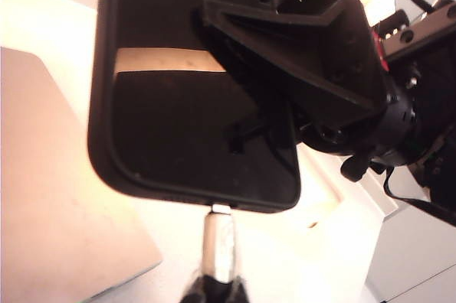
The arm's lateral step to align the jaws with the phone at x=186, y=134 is 0.011 m left.
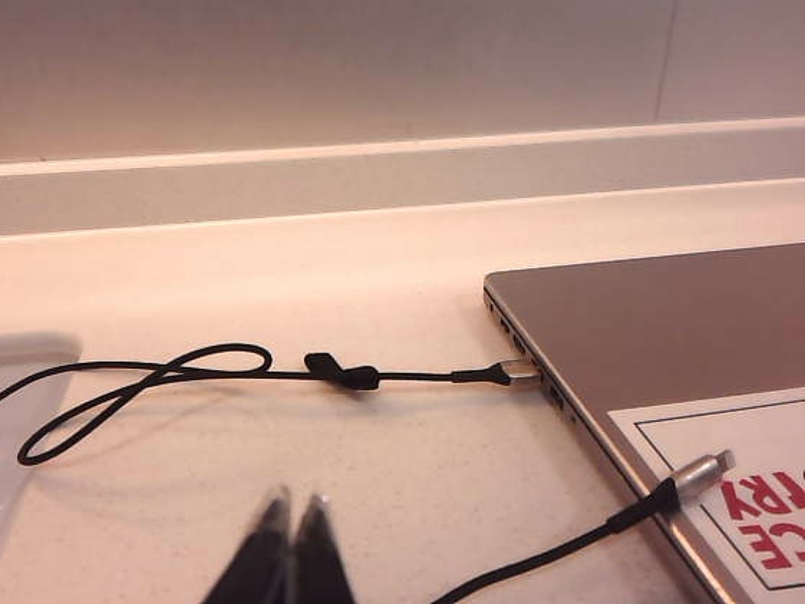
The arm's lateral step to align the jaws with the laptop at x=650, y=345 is 0.147 m right.
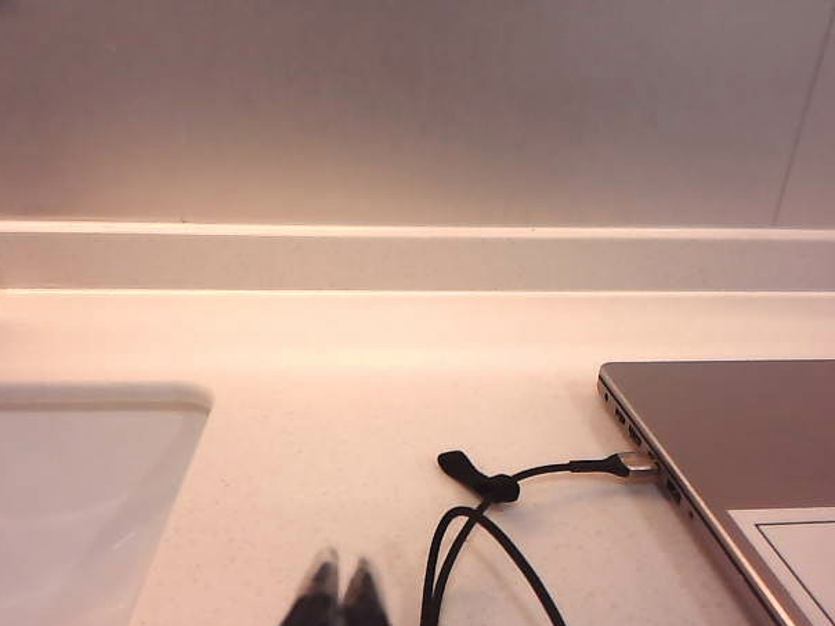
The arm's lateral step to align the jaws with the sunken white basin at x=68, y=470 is 0.157 m left.
